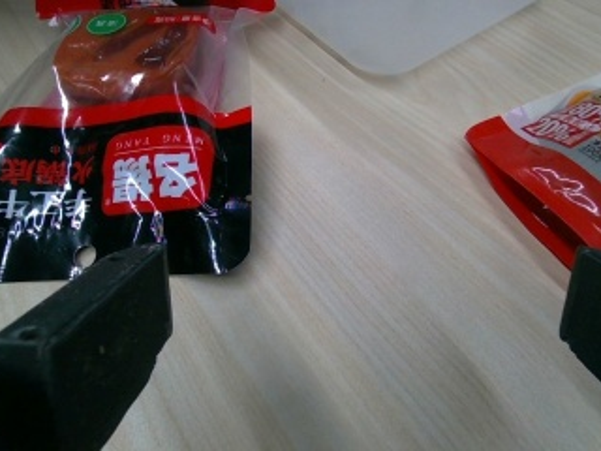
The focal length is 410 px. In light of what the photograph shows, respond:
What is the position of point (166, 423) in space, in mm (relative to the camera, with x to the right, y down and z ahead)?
(-38, 57, 118)

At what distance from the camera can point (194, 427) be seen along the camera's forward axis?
0.385ft

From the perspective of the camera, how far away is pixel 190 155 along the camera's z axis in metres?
0.145

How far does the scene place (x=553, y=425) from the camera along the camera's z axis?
0.361 ft

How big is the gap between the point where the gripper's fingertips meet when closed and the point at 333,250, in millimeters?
32

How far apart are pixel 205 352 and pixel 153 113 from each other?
0.089 meters

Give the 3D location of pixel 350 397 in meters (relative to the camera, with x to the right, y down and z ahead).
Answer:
(0.015, 0.050, 0.118)

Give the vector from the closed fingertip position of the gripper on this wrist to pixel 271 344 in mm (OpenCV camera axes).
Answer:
(-24, 29, 16)

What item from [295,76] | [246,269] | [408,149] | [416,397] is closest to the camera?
[416,397]

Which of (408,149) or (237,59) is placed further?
(237,59)

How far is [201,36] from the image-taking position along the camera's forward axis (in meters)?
0.176

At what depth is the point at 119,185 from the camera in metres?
0.146

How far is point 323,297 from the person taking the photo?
135 mm

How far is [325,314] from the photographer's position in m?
0.132

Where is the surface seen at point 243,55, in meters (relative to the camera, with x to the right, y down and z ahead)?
(-0.028, -0.083, 0.202)

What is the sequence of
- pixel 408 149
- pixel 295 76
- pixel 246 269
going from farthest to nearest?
pixel 295 76 → pixel 408 149 → pixel 246 269

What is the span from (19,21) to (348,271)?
0.229 m

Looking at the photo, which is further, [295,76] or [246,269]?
[295,76]

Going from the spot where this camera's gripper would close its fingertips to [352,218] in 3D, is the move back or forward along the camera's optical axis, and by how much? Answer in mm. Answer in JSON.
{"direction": "forward", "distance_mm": 38}

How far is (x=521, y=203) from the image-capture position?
14.5cm

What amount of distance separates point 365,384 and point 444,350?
0.027 m

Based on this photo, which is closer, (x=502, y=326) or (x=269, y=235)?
(x=502, y=326)

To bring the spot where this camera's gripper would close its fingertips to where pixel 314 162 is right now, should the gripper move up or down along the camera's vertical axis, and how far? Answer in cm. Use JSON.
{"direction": "up", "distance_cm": 3.4}

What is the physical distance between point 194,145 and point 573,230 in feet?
0.426

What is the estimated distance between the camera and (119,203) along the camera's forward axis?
0.473ft

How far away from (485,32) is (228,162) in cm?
15.1

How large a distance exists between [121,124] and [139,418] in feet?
0.334
